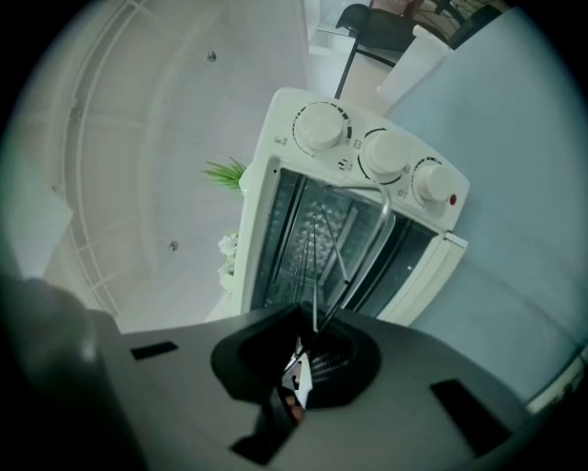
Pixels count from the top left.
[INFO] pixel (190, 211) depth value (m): 2.634
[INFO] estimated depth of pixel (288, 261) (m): 0.440
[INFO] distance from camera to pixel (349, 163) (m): 0.115
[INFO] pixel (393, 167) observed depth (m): 0.101
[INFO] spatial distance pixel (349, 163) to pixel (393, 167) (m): 0.040
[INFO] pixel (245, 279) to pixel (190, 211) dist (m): 3.492
